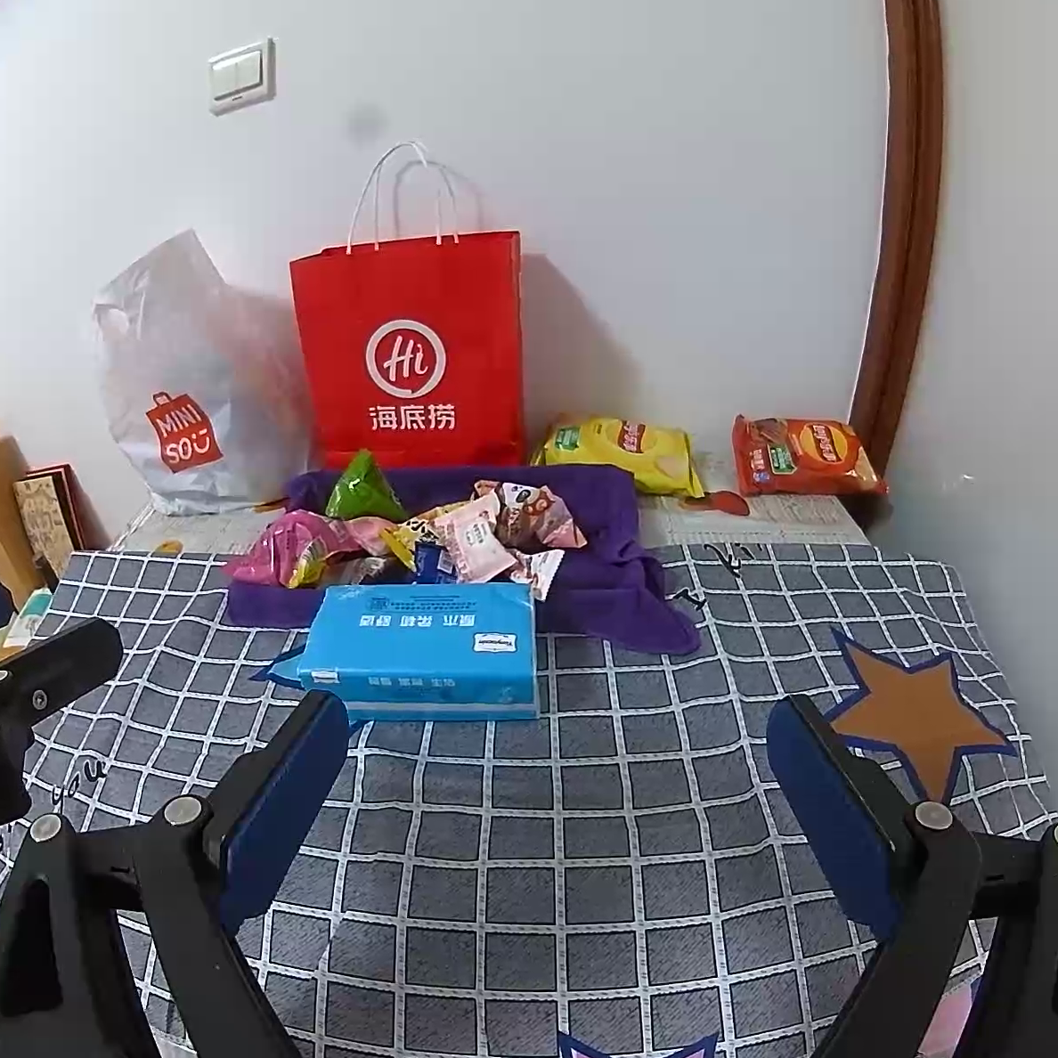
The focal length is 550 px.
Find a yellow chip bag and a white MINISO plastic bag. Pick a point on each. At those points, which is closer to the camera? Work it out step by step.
Yellow chip bag: pixel (654, 452), depth ≈ 60.5 cm
White MINISO plastic bag: pixel (199, 376), depth ≈ 45.8 cm
Compare the depths: 45.8 < 60.5
Answer: white MINISO plastic bag
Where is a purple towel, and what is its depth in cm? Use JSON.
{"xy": [609, 589], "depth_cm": 41.0}
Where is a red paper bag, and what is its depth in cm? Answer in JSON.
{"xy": [411, 344], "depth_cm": 50.7}
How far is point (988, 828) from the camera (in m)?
0.25
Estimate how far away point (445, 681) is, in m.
0.33
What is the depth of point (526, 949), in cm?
22.9
